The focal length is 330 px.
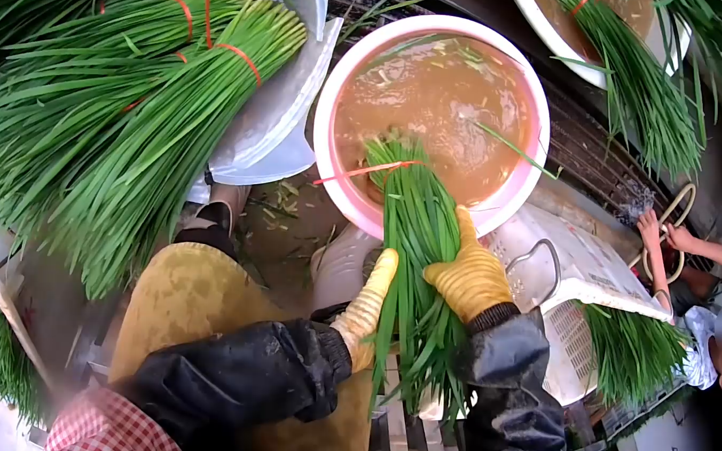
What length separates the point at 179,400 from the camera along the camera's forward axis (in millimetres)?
192

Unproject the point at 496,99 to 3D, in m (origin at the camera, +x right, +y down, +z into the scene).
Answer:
(0.230, -0.218, 0.493)

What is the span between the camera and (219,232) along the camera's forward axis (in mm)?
475

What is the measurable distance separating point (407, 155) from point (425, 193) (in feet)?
0.32

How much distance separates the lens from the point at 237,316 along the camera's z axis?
371 millimetres

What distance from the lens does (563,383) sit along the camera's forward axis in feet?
2.89

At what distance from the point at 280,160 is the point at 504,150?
0.38 metres

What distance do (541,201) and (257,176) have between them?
2.351ft

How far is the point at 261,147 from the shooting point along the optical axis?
16.17 inches

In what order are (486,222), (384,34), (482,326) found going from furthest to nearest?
(486,222) > (384,34) > (482,326)

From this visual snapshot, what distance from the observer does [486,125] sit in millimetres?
518

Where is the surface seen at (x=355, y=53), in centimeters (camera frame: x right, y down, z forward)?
(-0.3, -23.7, 40.6)

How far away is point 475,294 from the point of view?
30.5cm

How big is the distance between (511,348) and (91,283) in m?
0.52

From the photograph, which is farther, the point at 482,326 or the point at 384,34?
the point at 384,34

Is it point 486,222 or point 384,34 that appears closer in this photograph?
point 384,34

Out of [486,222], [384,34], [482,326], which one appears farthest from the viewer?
[486,222]

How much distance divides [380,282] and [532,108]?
0.40 metres

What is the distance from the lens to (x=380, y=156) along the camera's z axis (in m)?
0.49

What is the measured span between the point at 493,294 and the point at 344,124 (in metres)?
0.33

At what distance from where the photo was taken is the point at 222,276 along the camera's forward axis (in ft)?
1.22

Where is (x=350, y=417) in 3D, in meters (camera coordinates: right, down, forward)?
(-0.011, 0.262, 0.395)
